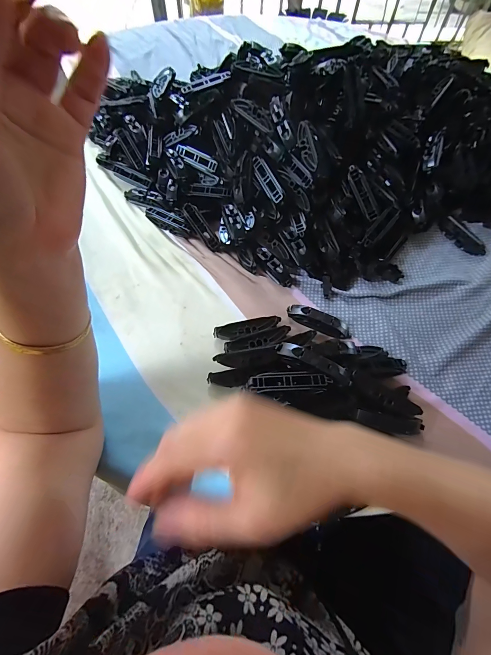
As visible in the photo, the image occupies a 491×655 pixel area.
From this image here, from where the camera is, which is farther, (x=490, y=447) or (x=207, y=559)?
(x=490, y=447)

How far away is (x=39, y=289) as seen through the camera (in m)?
0.17

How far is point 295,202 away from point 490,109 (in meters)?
0.37

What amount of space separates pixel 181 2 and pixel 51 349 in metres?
2.70

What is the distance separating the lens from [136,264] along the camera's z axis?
1.426ft

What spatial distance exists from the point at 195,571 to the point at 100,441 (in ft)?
0.47

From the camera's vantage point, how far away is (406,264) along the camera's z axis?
445 millimetres

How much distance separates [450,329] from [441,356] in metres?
0.04

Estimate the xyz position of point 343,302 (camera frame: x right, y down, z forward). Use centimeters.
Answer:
(12.9, -3.2, 41.4)

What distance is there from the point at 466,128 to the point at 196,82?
0.41m

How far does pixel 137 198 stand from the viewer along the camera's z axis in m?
0.48

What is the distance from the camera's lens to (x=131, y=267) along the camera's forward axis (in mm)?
432

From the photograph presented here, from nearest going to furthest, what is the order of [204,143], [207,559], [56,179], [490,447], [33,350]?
1. [56,179]
2. [33,350]
3. [207,559]
4. [490,447]
5. [204,143]

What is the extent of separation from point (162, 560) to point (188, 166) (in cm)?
49.7

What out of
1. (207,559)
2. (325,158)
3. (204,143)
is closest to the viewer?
(207,559)

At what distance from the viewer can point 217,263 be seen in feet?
1.42

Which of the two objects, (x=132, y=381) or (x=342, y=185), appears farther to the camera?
(x=342, y=185)

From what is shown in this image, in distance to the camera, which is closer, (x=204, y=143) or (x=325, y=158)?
(x=325, y=158)

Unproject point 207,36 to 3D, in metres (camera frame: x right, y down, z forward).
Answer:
(-0.092, -0.710, 0.771)

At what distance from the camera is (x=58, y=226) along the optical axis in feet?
0.52

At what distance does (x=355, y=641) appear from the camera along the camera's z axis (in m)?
0.36

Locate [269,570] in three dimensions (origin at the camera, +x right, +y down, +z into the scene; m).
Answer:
(0.028, 0.282, 0.366)

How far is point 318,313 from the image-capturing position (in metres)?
0.38
